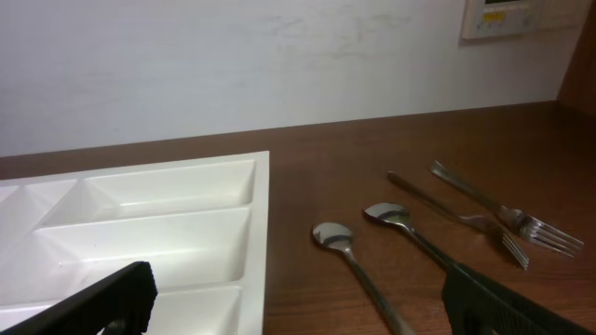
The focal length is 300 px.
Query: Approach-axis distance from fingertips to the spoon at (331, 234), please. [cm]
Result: Roughly 21.6 centimeters
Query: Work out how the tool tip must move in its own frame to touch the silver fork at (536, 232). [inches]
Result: 10.2 inches right, 5.0 inches down, 7.6 inches forward
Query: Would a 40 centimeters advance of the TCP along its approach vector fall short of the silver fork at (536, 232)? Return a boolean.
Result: False
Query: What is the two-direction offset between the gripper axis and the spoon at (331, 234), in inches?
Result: 1.6 inches right, 5.8 inches down
